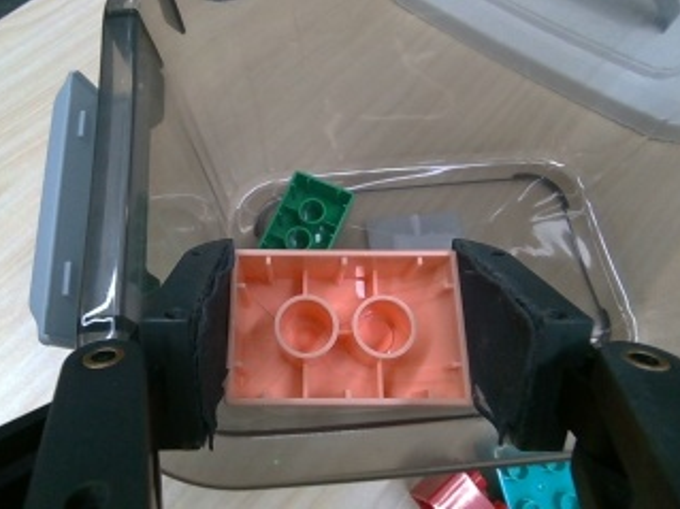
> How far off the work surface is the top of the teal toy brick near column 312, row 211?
approx. 3.2 cm
